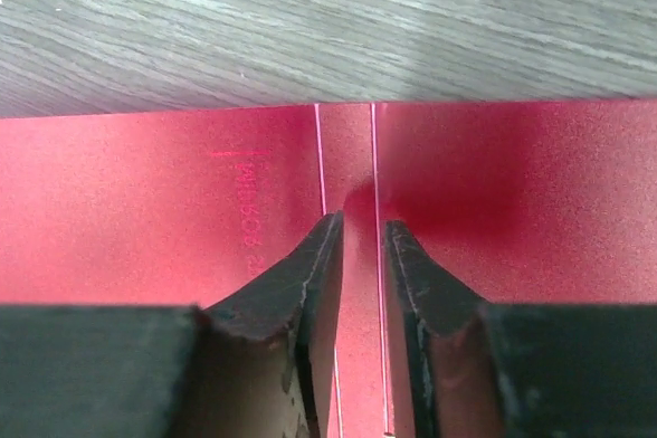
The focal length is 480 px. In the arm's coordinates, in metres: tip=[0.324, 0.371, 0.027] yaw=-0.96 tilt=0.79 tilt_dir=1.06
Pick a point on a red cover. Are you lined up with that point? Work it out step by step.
Red cover: at (589, 200)
Spot straight below the gripper: (369, 220)
Gap right in the picture ≈ 0.064 m
Gap up in the picture ≈ 0.013 m
Picture right, in the arm's axes = (cos(yaw), sin(yaw)) = (cos(-0.96), sin(-0.96)) = (0.574, -0.819)
Picture up, in the arm's axes = (-sin(yaw), cos(yaw)) = (0.819, 0.574)
Move = gap right · picture right + gap up · picture up = 0.064 · (0.574, -0.819) + 0.013 · (0.819, 0.574) = (0.047, -0.045) m
Goal = tip + move = (0.324, 0.371) + (0.047, -0.045) = (0.371, 0.326) m
Distance to move = √(0.047² + (-0.045)²) = 0.065 m
Lined up (within 0.02 m)? 0.065 ≥ 0.02, so no
